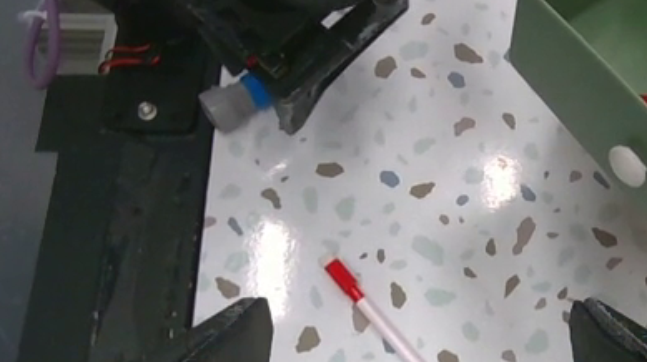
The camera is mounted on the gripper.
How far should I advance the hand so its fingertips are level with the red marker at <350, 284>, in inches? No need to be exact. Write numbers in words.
Seven inches
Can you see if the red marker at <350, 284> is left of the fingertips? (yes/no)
Yes
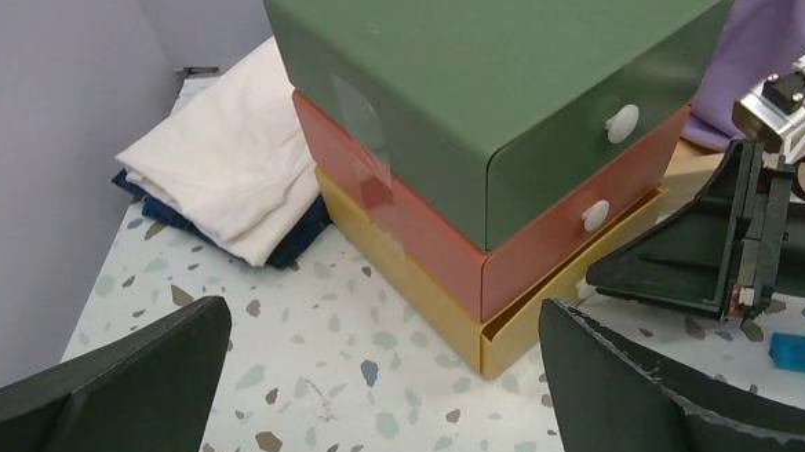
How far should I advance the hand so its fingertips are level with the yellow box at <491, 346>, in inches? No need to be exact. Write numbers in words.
Four inches
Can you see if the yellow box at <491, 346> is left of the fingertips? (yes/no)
No
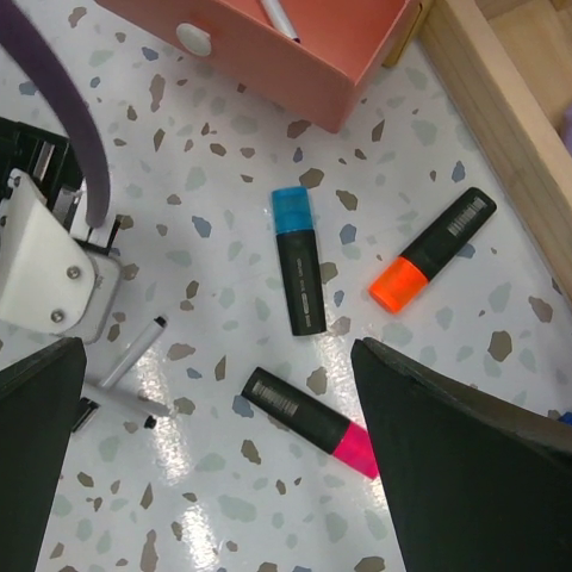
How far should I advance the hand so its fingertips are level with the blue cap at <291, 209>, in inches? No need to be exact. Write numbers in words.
Seven inches
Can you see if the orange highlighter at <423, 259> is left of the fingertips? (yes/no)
No
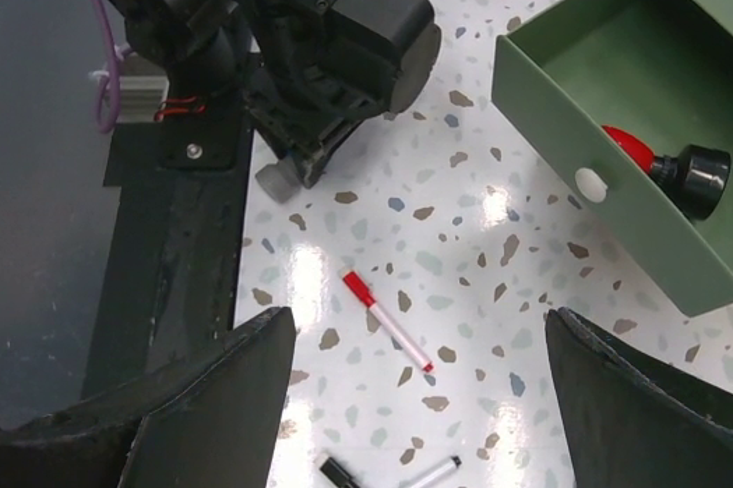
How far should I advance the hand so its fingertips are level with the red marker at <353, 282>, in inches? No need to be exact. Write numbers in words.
Eight inches
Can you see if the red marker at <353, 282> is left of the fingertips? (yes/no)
Yes
